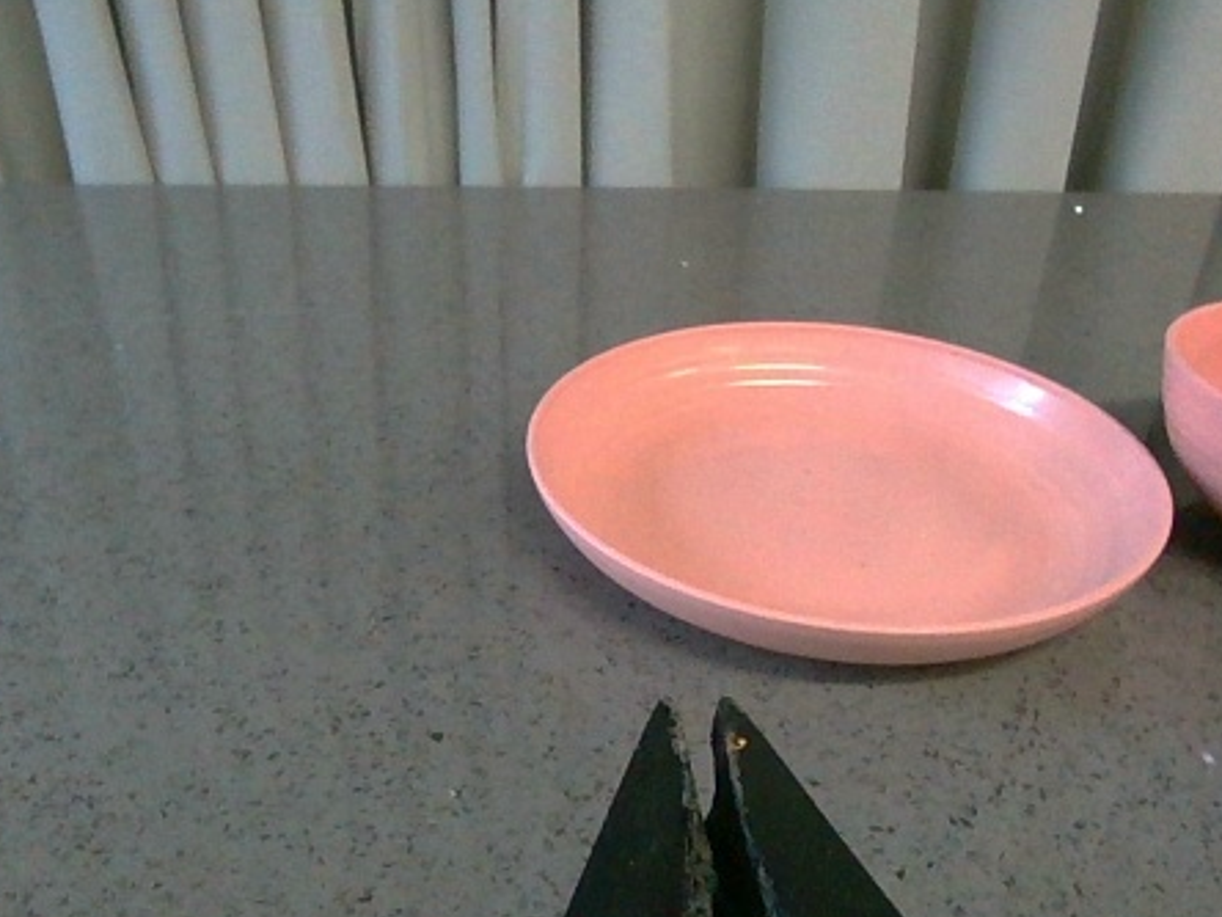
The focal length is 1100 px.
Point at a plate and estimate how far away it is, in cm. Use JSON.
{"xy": [851, 486], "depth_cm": 36.5}
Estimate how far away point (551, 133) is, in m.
0.697
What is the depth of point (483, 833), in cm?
24.1
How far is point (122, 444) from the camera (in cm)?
40.2
